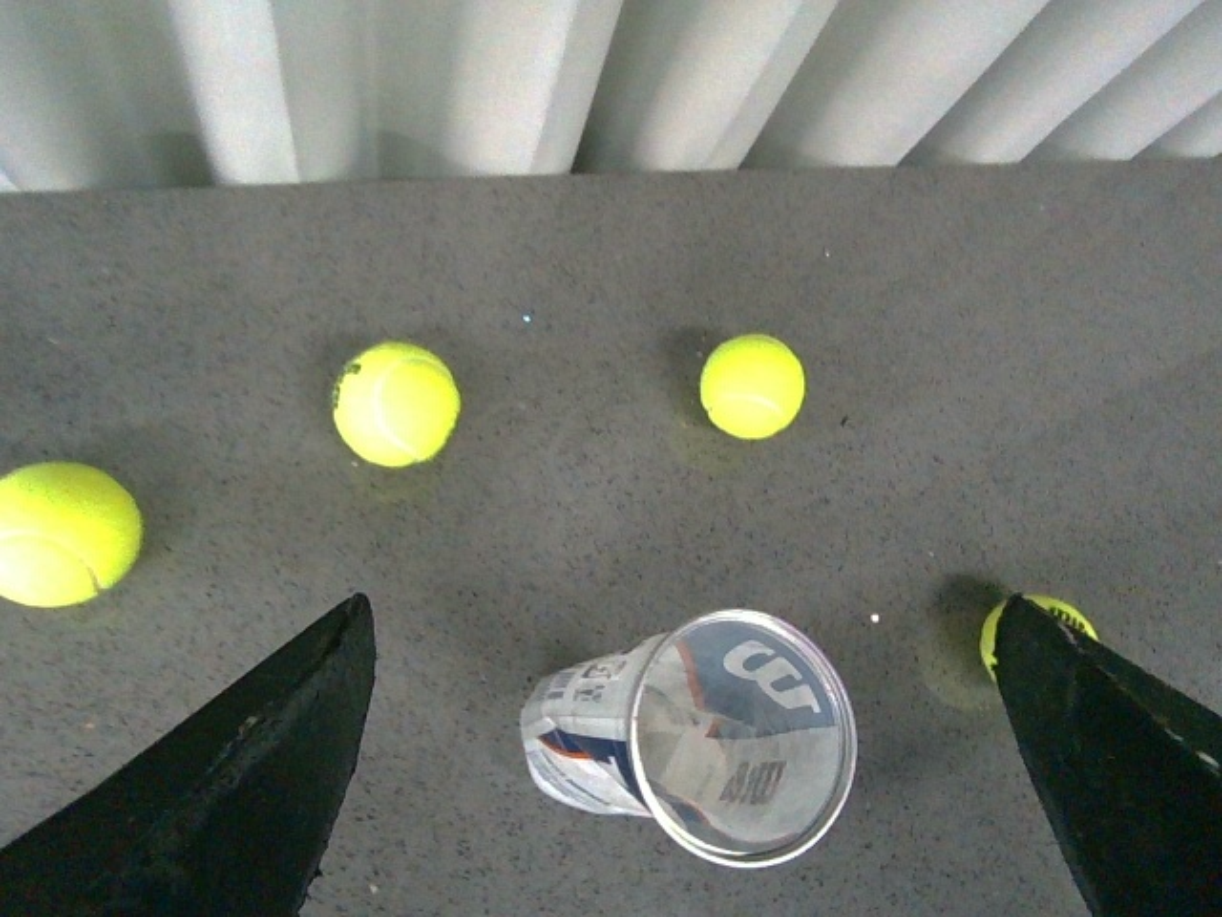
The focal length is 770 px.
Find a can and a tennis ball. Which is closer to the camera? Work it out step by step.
Can: pixel (739, 782), depth: about 23.8 cm
Tennis ball: pixel (69, 520), depth: about 33.3 cm
Comparison: 23.8 < 33.3
Closer: can
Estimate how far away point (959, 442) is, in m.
0.56
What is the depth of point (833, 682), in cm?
22.7
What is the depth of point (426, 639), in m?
0.41
